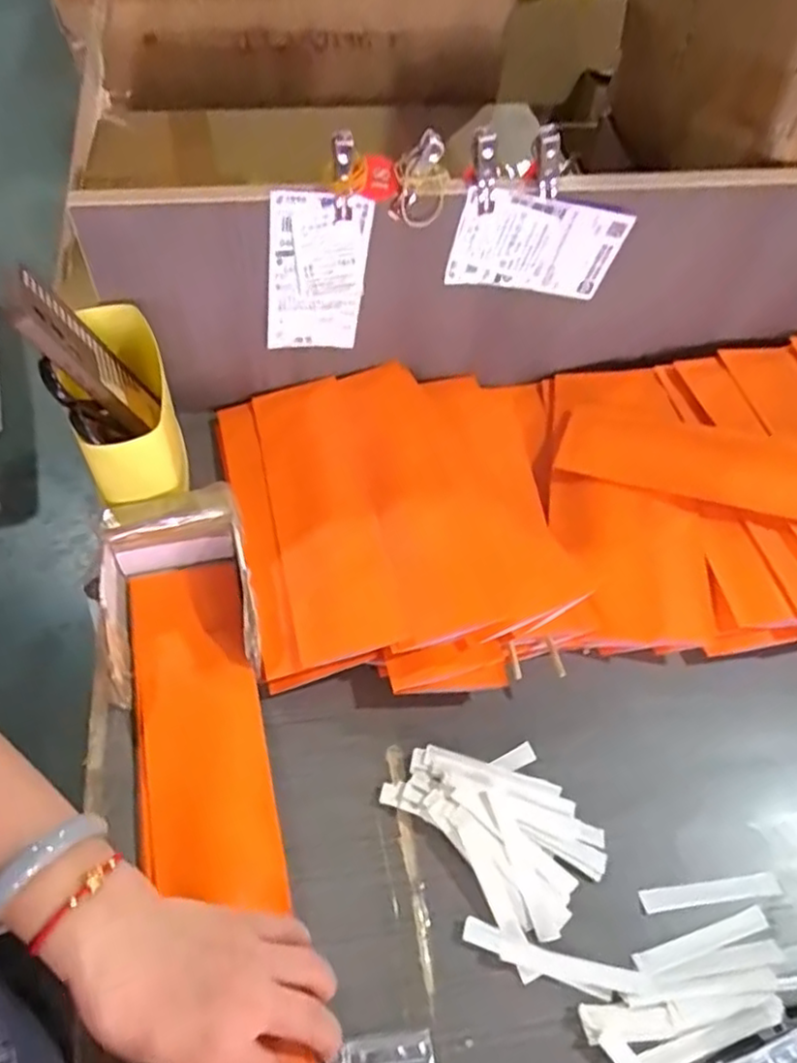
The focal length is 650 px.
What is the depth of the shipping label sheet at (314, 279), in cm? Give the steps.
Edge pixels: (322, 191), (319, 348)
True size: about 12.4 cm
Size in the image = sqrt((322 - 319)^2 + (348 - 191)^2) = 157 px
Distance = focal length * true size / size in the image = 650 * 12.4 / 157 = 51.3 cm
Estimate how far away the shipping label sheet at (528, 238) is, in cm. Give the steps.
Edge pixels: (456, 228), (614, 261)
True size: about 12.8 cm
Size in the image = sqrt((614 - 456)^2 + (261 - 228)^2) = 161 px
Distance = focal length * true size / size in the image = 650 * 12.8 / 161 = 51.7 cm
